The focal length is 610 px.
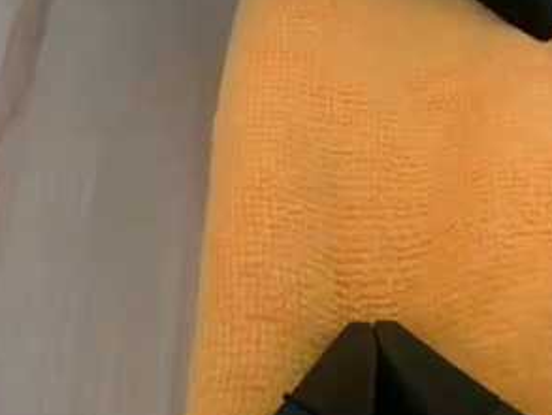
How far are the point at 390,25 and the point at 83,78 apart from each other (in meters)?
0.077

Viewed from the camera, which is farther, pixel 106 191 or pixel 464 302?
pixel 106 191

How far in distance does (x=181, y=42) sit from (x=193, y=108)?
0.023 m

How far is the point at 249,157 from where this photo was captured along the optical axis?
0.438 ft

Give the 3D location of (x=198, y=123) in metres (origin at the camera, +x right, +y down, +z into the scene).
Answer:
(-0.018, -0.019, 0.144)

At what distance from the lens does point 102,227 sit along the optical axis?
0.130m

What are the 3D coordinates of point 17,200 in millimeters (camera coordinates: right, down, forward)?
(-56, -1, 135)

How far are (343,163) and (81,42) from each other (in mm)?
78

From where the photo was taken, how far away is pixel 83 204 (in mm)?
133

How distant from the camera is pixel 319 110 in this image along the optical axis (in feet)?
0.460

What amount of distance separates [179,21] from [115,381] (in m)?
0.096

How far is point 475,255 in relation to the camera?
11.8 centimetres

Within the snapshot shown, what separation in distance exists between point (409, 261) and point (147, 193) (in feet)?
0.189

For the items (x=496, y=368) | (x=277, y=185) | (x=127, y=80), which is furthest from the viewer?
(x=127, y=80)

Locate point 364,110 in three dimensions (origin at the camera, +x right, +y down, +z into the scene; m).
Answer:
(0.021, -0.022, 0.141)

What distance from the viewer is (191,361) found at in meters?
0.112

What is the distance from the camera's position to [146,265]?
12.4 centimetres

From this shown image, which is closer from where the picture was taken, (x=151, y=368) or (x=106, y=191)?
(x=151, y=368)

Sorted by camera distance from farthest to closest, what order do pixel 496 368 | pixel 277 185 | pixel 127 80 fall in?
pixel 127 80, pixel 277 185, pixel 496 368

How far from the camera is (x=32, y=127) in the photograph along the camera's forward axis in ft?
0.481

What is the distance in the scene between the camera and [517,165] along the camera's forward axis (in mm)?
129
